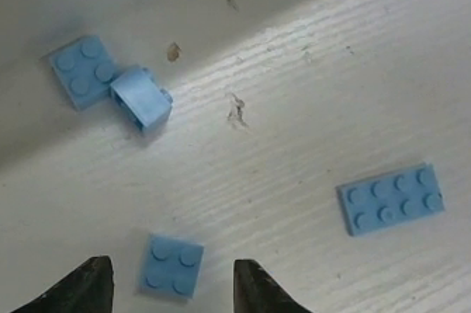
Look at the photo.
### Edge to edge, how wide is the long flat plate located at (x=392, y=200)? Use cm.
approx. 1.7 cm

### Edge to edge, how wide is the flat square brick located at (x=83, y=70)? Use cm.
approx. 1.6 cm

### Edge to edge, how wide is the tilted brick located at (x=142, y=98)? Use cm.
approx. 1.1 cm

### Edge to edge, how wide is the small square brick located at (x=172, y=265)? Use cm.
approx. 1.6 cm

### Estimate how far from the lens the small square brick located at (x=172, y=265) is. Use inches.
approx. 6.5 in

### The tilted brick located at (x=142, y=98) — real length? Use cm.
approx. 1.8 cm

